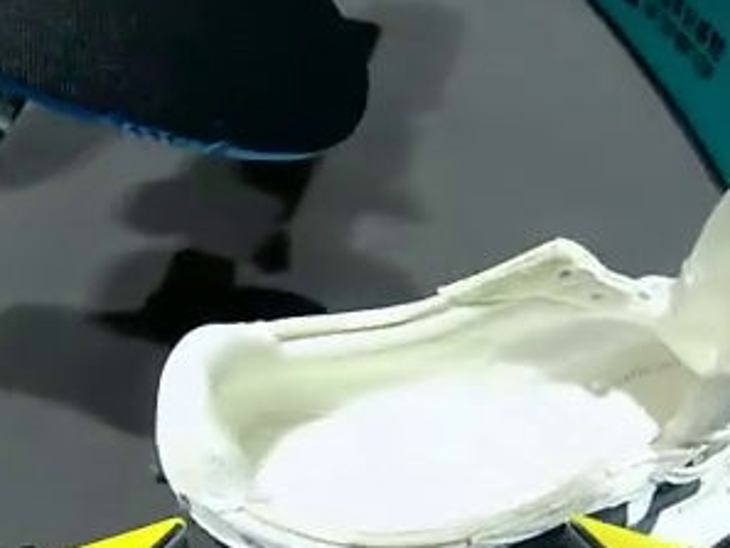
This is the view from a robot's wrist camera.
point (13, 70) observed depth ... 8.0 cm
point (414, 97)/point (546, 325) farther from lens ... point (414, 97)
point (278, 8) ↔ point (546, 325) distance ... 12.5 cm
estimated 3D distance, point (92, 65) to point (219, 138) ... 3.4 cm
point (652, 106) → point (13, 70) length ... 46.0 cm
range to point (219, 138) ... 11.3 cm
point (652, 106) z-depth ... 39.4 cm
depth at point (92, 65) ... 9.2 cm
